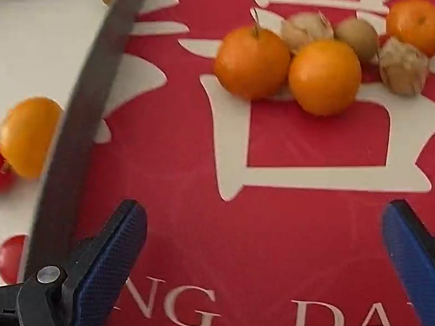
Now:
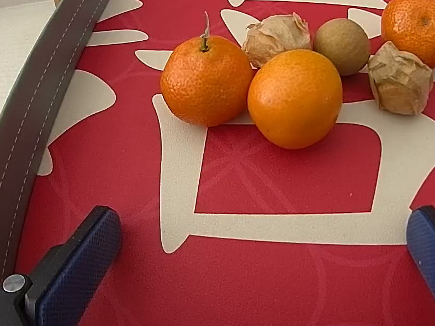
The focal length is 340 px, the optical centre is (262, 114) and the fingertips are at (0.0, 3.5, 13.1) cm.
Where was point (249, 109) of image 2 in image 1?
[290, 85]
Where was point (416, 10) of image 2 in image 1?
[415, 12]
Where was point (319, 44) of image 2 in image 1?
[340, 37]
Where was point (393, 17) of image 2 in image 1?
[397, 17]
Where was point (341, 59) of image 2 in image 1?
[357, 49]
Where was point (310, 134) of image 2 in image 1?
[337, 106]
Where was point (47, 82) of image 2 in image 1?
[104, 64]
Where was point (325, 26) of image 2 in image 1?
[343, 23]
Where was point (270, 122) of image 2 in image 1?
[307, 95]
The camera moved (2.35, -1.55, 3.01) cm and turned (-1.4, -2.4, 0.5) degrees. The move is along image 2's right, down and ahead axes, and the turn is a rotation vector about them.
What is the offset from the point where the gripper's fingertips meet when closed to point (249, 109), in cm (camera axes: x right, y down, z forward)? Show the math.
Same point in image 1: (290, 85)
Lens distortion: small
Without the rotation = (290, 85) rotated by (1.4, 2.4, -0.5) degrees = (304, 76)
Shift in x = 304 − 249 = 55 px
Pixels from centre = 304 − 262 = 42 px
Depth = (focal length × move right − pixels from centre × move ahead) / shift = (340 × 2.35 − 42 × 3.01) / 55 = (799 − 126.42) / 55 = 672.58 / 55 = 12.2 cm
Right of the camera = (x − centre x) × depth / focal length = (249 − 262) × 12.2 / 340 = -0.5 cm
Down from the camera = (y − centre y) × depth / focal length = (109 − 114) × 12.2 / 340 = -0.2 cm
Offset = (right, down, depth) − fingertips = (-0.5, -0.2, 12.2) − (0.0, 3.5, 13.1) = (-0.5, -3.7, -0.9) cm
If I closed now, would that point be between the fingertips? no
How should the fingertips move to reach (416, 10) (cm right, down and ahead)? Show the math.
Same point in image 1: (415, 12)
Lens distortion: too large to triangulate
Depth ≈ 13.5 cm
Right of the camera ≈ 6.8 cm
Down from the camera ≈ -4.6 cm
Offset = (right, down, depth) − fingertips = (6.8, -4.6, 13.5) − (0.0, 3.5, 13.1) = (6.8, -8.1, 0.4) cm
If I closed now, would that point be between the fingertips? no
